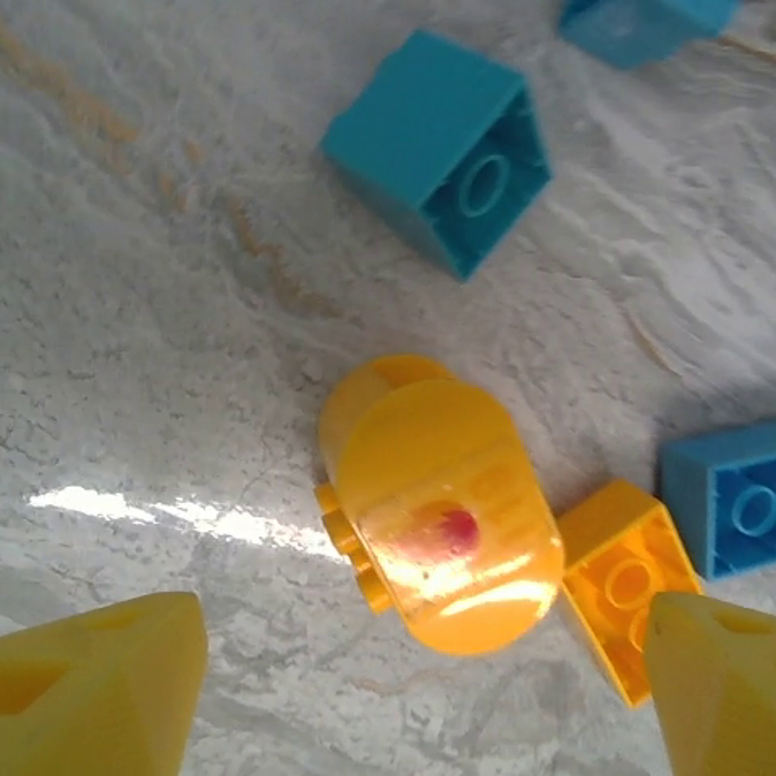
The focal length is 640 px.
Query: Please estimate the fingertips' distance from the blue cube at pixel column 631, row 33. Answer in centimetres. Format: JSON
Result: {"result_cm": 12.4}
Query: what in-plane offset gets the end effector aligned with the blue brick at pixel column 437, row 146 in the wrist cam view
Answer in centimetres. Format: JSON Use signs: + is right and down.
Result: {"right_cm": 0.2, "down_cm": -6.2}
Query: How much more must the gripper move forward for its fingers to be level with the blue brick at pixel column 437, row 146? Answer in centimetres. Format: JSON
Result: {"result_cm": 5.3}
